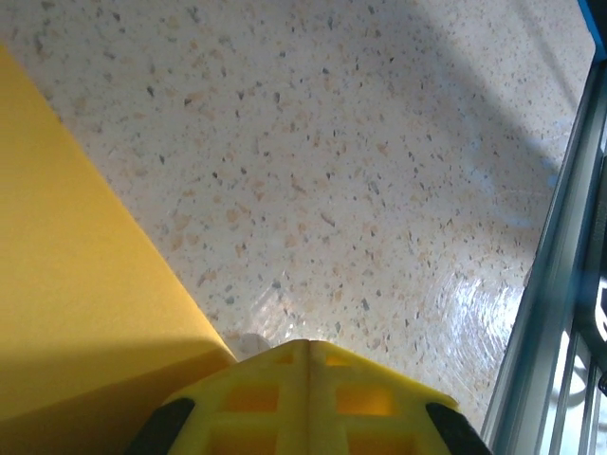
the depth at point 302,45? Answer in cm. Use a full sentence.
Point 302,45 is at a depth of 12.3 cm.

quick q: point 414,85 farther from cam than point 456,427?
Yes

Relative to the paper at 76,284, how far back does point 242,258 sit? Answer in cm. Use a full sentence.
The difference in camera distance, point 242,258 minus the paper at 76,284, is 2.3 cm.

Compute the norm of the vector from point 302,45 to the paper at 76,284. Answer in cm. Use a full sentence.
The actual distance between point 302,45 and the paper at 76,284 is close to 9.9 cm.

